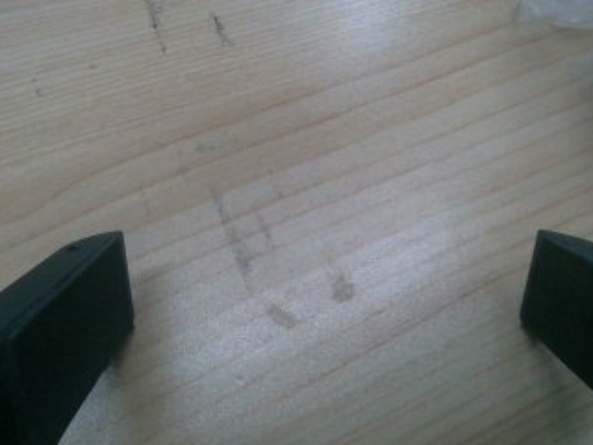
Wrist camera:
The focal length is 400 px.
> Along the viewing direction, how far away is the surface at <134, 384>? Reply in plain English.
The camera sees the surface at <134, 384> at a depth of 9.5 cm.
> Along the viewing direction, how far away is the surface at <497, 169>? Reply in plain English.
The camera sees the surface at <497, 169> at a depth of 12.3 cm.
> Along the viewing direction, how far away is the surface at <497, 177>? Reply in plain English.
The camera sees the surface at <497, 177> at a depth of 12.2 cm.
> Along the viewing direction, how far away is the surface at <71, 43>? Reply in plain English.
The camera sees the surface at <71, 43> at a depth of 14.0 cm.
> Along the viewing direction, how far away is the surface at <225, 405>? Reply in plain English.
The camera sees the surface at <225, 405> at a depth of 9.4 cm.
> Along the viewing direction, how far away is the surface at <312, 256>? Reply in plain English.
The camera sees the surface at <312, 256> at a depth of 11.0 cm.
